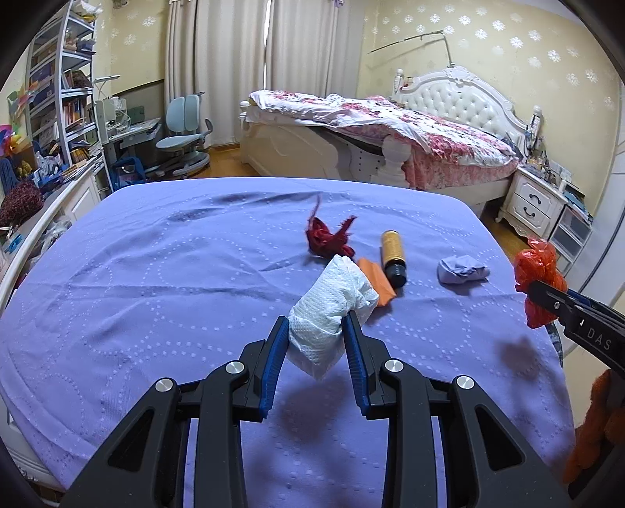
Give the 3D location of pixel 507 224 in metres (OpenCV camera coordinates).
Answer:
(1.705, -0.335, 1.591)

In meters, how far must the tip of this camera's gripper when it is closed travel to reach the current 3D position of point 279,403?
0.06

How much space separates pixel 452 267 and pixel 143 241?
1.204 ft

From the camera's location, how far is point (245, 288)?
0.21 meters

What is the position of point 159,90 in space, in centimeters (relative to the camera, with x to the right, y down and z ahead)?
(-164.4, -183.2, 164.2)

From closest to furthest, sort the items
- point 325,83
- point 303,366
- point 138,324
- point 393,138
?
point 303,366
point 138,324
point 393,138
point 325,83

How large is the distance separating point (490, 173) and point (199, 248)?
5.114 feet

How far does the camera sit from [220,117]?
2202 millimetres

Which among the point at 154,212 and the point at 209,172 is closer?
the point at 154,212

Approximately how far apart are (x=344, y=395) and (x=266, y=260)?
150mm

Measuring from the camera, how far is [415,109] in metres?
2.23

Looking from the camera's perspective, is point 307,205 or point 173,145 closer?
point 307,205

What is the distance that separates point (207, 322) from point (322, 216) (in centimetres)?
19.8

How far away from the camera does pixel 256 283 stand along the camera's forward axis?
0.712ft

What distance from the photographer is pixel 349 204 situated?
33.7 cm

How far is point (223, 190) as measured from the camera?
36.0cm

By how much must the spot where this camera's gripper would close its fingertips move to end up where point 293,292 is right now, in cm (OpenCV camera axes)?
(-1.8, -0.9, 8.2)

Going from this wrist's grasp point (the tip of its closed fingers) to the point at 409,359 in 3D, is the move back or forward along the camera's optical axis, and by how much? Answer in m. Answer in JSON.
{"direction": "forward", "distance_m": 0.034}

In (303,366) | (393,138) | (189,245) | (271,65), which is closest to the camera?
(303,366)

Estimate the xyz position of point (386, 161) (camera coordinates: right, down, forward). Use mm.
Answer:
(224, -316, 676)

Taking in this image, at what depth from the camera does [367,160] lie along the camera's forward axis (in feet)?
2.67

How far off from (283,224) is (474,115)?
2573 millimetres

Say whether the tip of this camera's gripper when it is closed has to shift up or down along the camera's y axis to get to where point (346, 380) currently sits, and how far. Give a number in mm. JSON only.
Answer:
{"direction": "down", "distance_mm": 47}

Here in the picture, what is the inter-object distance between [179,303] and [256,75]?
2.87 meters

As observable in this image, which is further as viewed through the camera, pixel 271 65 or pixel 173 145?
pixel 271 65

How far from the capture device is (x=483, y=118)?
5.208 feet

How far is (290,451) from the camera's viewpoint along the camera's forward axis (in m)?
0.11
